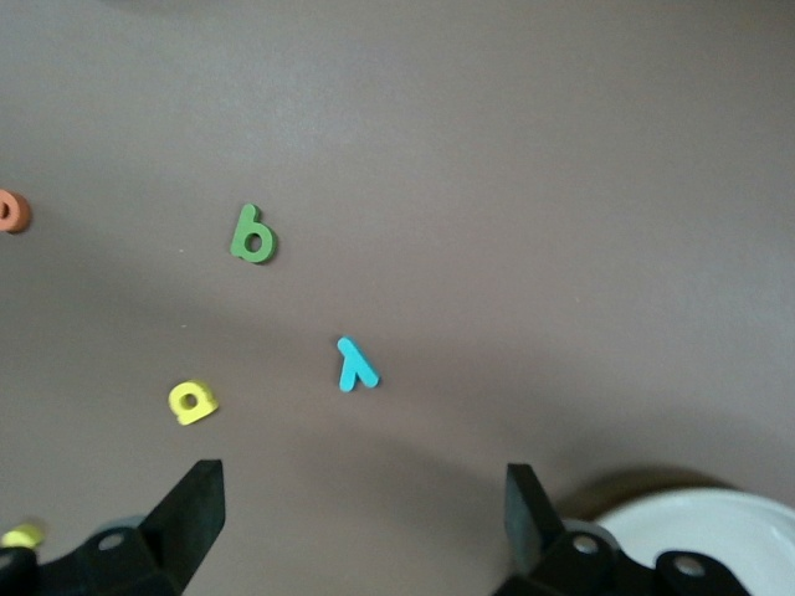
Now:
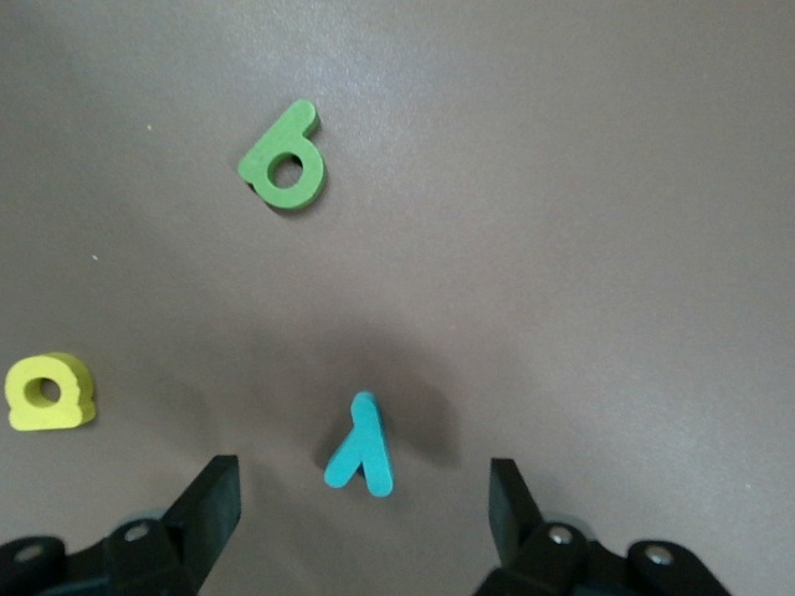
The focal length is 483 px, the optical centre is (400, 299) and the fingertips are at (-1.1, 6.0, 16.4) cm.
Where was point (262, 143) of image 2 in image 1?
[237, 233]
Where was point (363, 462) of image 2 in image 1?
[357, 371]
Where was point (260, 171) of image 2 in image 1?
[241, 248]
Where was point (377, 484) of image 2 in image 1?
[368, 380]
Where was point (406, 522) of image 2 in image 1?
[400, 399]
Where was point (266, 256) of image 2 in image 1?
[263, 289]
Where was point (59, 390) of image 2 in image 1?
[196, 397]
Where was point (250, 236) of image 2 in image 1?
[252, 282]
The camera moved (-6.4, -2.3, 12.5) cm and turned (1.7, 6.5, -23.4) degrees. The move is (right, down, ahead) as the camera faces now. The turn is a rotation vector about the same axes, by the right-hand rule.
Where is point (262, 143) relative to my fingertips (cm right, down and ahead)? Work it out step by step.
Match in image 1: (237, 233)
Lens distortion: too large to triangulate
Depth by eye ≈ 15.2 cm
Right of the camera = (x − centre x) × depth / focal length = (262 − 400) × 15.2 / 483 = -4.3 cm
Down from the camera = (y − centre y) × depth / focal length = (143 − 299) × 15.2 / 483 = -4.9 cm
From the fingertips = (right, down, depth) − fingertips = (-4.3, -4.9, 15.2) − (-1.1, 6.0, 16.4) = (-3.2, -10.9, -1.2) cm
Is that point where the fingertips would close? no
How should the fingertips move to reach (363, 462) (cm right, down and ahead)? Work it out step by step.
Match in image 1: (357, 371)
Lens distortion: small
With the camera's turn undone = (357, 371) rotated by (-1.7, -6.5, 23.4) degrees = (273, 352)
Disparity in y = 352 − 462 = -110 px
Pixels from centre = 352 − 299 = 53 px
Depth = (focal length × move down − pixels from centre × move ahead) / disparity = (483 × (-2.3) − 53 × 12.5) / (-110) = (-1110.9 − 662.5) / (-110) = -1773.4 / (-110) = 16.1 cm
Right of the camera = (x − centre x) × depth / focal length = (363 − 400) × 16.1 / 483 = -1.2 cm
Down from the camera = (y − centre y) × depth / focal length = (462 − 299) × 16.1 / 483 = 5.4 cm
From the fingertips = (right, down, depth) − fingertips = (-1.2, 5.4, 16.1) − (-1.1, 6.0, 16.4) = (-0.1, -0.6, -0.3) cm
Is that point where the fingertips would close? yes
